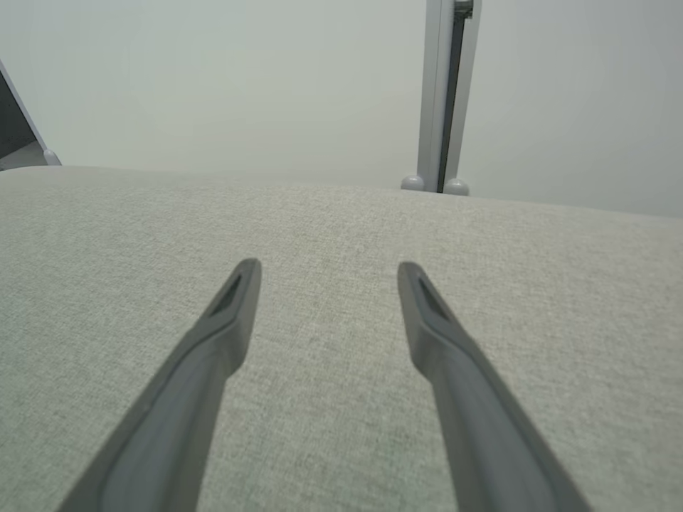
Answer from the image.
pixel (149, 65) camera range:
24.5 in.
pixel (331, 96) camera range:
21.3 in.
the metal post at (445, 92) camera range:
19.5 in.
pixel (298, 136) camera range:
23.8 in.
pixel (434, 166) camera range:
22.0 in.
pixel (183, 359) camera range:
2.8 in.
